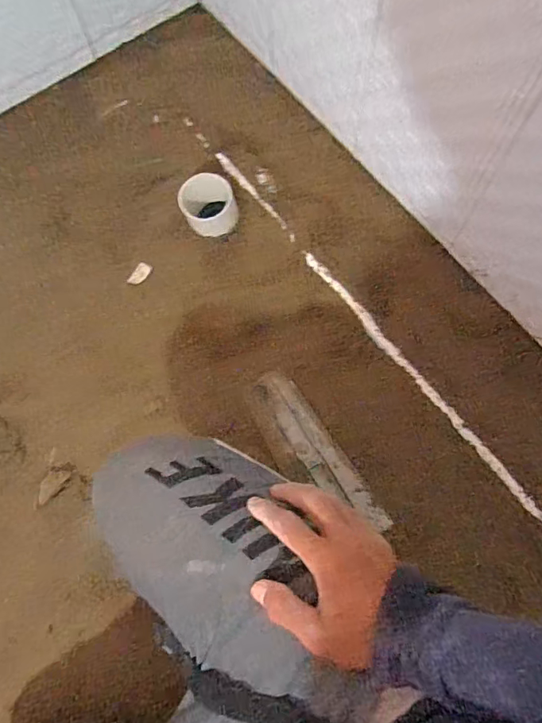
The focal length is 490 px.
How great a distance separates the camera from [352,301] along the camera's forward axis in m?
0.836

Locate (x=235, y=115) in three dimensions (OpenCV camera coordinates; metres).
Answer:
(-0.070, -0.485, 0.974)

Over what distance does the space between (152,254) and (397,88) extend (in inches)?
19.34

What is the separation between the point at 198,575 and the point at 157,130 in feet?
2.845

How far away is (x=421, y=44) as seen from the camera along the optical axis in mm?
617

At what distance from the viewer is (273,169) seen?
3.097 feet

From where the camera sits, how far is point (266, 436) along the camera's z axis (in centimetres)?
78.3

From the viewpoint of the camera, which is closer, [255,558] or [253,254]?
[255,558]

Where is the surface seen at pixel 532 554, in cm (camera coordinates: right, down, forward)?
(37.0, 27.4, 69.8)

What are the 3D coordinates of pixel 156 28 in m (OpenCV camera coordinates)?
(-0.242, -0.703, 1.041)

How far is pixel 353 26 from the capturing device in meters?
0.722

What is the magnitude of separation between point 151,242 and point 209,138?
241mm

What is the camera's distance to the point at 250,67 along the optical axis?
0.990 metres

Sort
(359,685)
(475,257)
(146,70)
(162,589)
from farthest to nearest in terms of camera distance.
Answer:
(146,70)
(475,257)
(162,589)
(359,685)

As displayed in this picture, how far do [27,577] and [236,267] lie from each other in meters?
0.599

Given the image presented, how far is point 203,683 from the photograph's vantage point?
17.07 inches

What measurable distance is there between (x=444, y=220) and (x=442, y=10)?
0.975 feet

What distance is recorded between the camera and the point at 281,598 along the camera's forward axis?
39.0cm

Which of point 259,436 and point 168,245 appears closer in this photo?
point 259,436

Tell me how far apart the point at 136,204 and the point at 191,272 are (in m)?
0.196

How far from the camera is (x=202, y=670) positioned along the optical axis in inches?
17.06

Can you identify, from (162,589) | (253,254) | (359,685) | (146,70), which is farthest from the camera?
(146,70)

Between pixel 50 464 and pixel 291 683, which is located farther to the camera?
pixel 50 464
